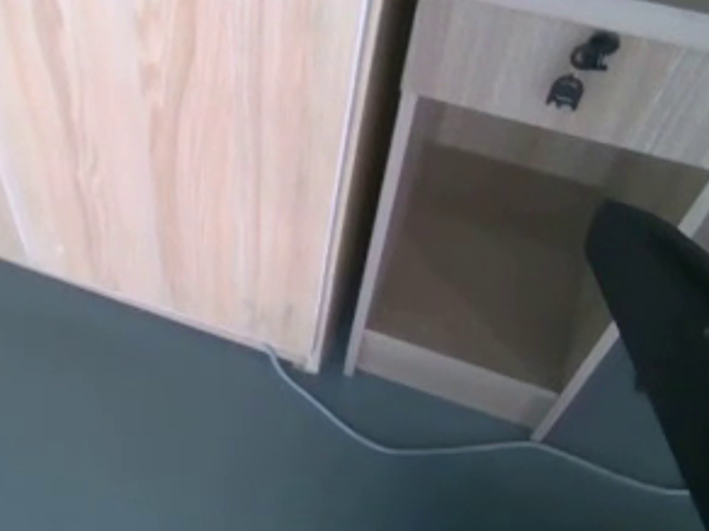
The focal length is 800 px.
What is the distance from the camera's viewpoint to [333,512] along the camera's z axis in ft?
3.640

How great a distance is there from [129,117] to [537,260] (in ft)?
2.166

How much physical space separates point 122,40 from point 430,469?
732mm

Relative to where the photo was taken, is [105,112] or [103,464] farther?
[103,464]

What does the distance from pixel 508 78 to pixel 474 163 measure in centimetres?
63.8

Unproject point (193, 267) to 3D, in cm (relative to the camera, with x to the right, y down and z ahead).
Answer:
(-21.9, 0.6, 105.7)

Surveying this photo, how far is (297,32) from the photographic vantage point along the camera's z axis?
0.723 meters

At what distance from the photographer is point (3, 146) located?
968 millimetres

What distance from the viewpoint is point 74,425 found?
3.700ft

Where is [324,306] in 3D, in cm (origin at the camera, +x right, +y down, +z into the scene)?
(-4.3, 5.6, 104.5)

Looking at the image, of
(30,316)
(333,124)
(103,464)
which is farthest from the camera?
(30,316)

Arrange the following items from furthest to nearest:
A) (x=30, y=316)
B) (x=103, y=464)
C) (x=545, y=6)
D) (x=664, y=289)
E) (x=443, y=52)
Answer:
(x=30, y=316) > (x=103, y=464) > (x=443, y=52) > (x=545, y=6) > (x=664, y=289)

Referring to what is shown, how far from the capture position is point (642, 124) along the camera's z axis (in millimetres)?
734

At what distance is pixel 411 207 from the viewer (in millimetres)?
1283

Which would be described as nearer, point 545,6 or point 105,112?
point 545,6

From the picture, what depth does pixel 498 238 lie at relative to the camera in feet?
4.149

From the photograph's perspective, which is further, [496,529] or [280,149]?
[496,529]

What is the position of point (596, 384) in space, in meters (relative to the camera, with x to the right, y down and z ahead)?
(0.350, 0.181, 1.288)

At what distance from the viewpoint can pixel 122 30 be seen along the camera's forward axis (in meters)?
0.767

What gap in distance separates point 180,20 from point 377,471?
0.698 m

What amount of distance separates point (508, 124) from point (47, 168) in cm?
69.6

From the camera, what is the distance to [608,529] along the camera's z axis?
1158 mm

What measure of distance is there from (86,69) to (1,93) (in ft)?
0.483
